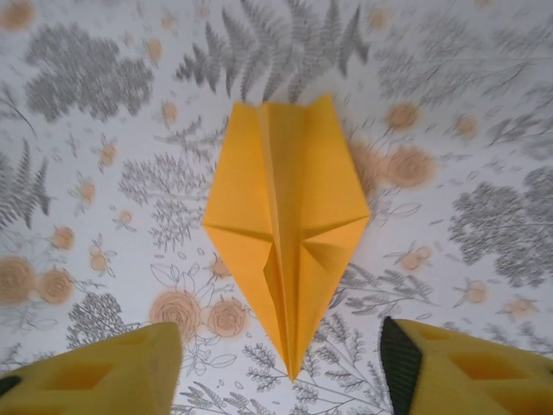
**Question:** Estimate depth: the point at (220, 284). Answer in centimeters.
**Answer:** 25.6

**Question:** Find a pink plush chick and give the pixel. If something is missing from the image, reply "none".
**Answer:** none

